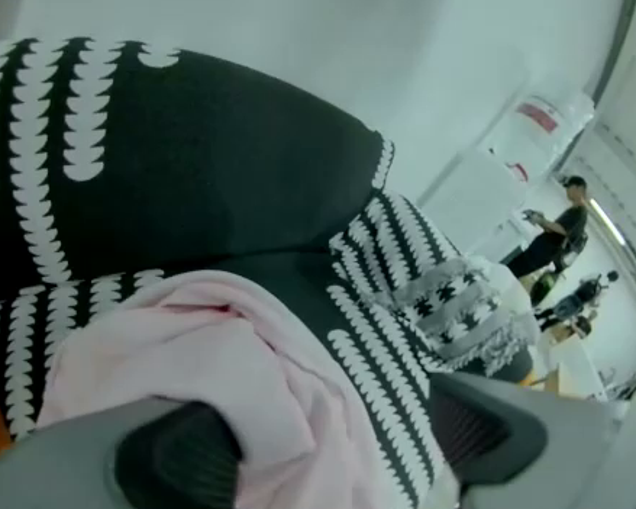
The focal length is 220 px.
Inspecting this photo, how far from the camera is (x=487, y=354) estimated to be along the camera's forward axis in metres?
0.322

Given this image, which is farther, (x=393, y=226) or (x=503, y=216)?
(x=503, y=216)

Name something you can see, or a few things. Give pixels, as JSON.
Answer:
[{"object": "cloth", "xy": [280, 399]}]

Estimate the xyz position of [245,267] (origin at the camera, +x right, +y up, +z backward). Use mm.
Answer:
(-131, -22, -386)

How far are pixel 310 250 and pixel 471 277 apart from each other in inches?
13.45

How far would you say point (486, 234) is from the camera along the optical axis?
73.1 centimetres

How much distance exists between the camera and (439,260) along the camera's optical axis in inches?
16.02

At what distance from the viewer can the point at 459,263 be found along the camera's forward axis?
381 millimetres

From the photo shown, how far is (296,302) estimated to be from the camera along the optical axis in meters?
0.365

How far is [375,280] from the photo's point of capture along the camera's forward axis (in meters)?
0.469

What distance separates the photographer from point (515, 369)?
295 millimetres

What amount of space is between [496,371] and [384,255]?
33.3 centimetres

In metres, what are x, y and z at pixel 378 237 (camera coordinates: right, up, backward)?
(0.136, 0.040, -0.477)

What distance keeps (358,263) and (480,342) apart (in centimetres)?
30.4

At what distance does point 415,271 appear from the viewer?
1.389ft

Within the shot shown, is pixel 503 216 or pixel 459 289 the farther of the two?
pixel 503 216

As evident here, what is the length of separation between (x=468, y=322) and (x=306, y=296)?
31.4 cm
